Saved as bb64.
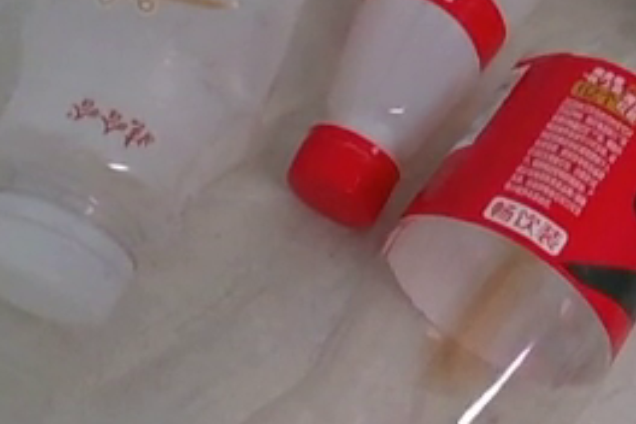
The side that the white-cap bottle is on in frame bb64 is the left.
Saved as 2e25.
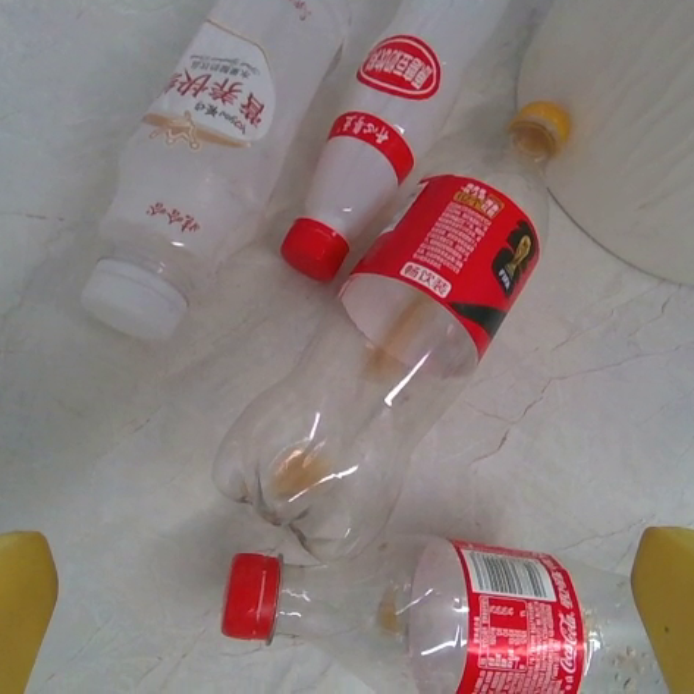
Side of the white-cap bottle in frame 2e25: left.
